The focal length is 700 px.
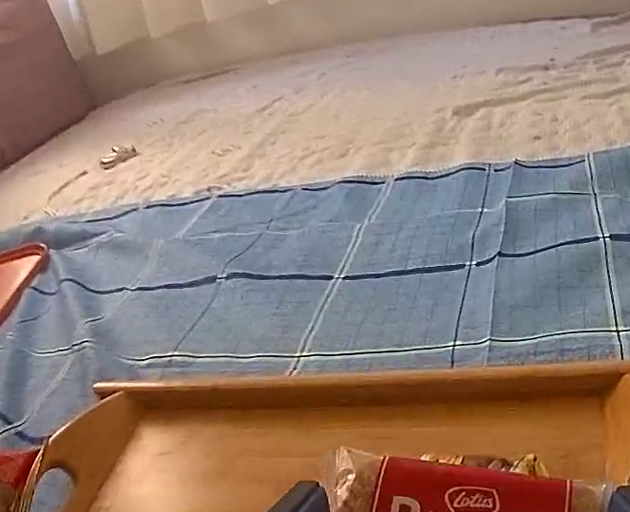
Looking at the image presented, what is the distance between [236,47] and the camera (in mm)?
1628

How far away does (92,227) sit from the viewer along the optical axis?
0.82m

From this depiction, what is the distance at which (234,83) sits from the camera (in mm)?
1487

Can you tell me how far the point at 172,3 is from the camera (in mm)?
1610

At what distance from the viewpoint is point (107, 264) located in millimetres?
725

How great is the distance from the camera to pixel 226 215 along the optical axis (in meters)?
0.77

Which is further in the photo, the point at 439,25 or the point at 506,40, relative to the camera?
the point at 439,25

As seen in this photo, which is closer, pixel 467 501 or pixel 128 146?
pixel 467 501

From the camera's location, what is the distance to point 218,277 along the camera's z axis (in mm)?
623

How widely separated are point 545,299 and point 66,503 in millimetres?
338

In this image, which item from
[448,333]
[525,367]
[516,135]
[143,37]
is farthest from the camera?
[143,37]

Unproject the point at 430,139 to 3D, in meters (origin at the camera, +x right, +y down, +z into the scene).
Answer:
(0.136, -0.142, 0.844)

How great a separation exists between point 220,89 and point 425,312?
1083 millimetres

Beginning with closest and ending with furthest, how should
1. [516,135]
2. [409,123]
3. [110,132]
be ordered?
[516,135]
[409,123]
[110,132]

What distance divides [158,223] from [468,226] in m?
0.37

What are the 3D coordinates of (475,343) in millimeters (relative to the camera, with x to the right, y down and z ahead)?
(103, 56, 446)

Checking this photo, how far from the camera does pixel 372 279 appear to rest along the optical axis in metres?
0.56

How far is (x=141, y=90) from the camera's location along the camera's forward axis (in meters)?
1.73

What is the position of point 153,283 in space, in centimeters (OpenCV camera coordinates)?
(-15.2, 2.3, 65.4)

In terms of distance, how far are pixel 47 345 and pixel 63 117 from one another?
117.5cm

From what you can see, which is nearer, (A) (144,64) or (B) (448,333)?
(B) (448,333)

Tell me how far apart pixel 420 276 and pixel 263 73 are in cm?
105.3

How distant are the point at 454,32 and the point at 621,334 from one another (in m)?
1.15
